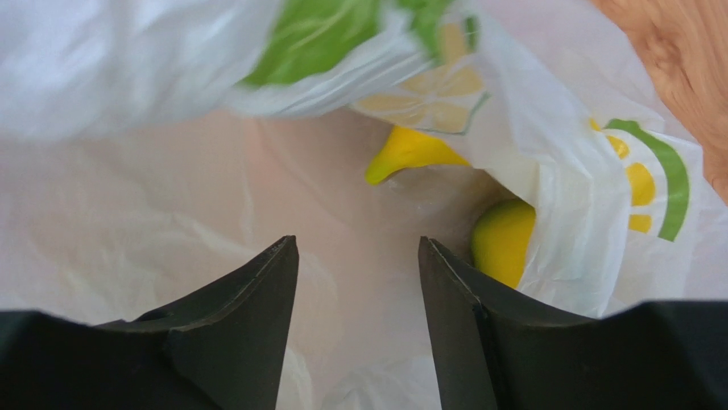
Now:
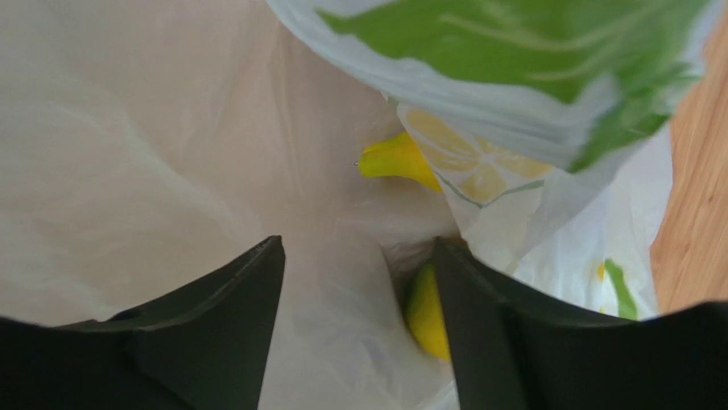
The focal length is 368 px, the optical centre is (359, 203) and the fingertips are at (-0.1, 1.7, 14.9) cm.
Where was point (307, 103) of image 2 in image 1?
[310, 159]
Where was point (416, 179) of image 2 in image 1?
[422, 164]
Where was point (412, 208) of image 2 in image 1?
[434, 190]
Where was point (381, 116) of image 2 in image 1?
[367, 135]
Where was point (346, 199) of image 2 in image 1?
[382, 209]
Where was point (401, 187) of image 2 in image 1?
[417, 179]
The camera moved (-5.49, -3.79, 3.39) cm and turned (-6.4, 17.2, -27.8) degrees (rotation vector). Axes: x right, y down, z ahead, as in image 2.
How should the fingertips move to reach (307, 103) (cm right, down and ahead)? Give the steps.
Match in image 1: (310, 159)
Lens distortion: small
With the camera's turn undone = (310, 159) rotated by (6.4, -17.2, 27.8) degrees = (232, 65)
Shift in x = 232 − 307 = -75 px
Pixels from centre = 232 − 359 = -127 px
Depth = (focal length × move right − pixels from centre × move ahead) / shift = (368 × (-5.49) − (-127) × 3.39) / (-75) = (-2020.32 − (-430.53)) / (-75) = -1589.79 / (-75) = 21.2 cm
Right of the camera = (x − centre x) × depth / focal length = (307 − 359) × 21.2 / 368 = -3.0 cm
Down from the camera = (y − centre y) × depth / focal length = (103 − 203) × 21.2 / 368 = -5.8 cm
Offset = (right, down, depth) − fingertips = (-3.0, -5.8, 21.2) − (-0.1, 1.7, 14.9) = (-2.9, -7.5, 6.3) cm
If I closed now, would that point be between the fingertips? no
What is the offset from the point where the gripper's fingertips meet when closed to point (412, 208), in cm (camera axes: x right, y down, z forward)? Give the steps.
Match in image 1: (434, 190)
Lens distortion: small
With the camera's turn undone = (434, 190) rotated by (6.4, -17.2, 27.8) degrees = (334, 160)
Shift in x = 334 − 412 = -78 px
Pixels from centre = 334 − 359 = -25 px
Depth = (focal length × move right − pixels from centre × move ahead) / shift = (368 × (-5.49) − (-25) × 3.39) / (-78) = (-2020.32 − (-84.75)) / (-78) = -1935.57 / (-78) = 24.8 cm
Right of the camera = (x − centre x) × depth / focal length = (412 − 359) × 24.8 / 368 = 3.6 cm
Down from the camera = (y − centre y) × depth / focal length = (208 − 203) × 24.8 / 368 = 0.3 cm
Offset = (right, down, depth) − fingertips = (3.6, 0.3, 24.8) − (-0.1, 1.7, 14.9) = (3.7, -1.4, 9.9) cm
If I closed now, would that point be between the fingertips? no
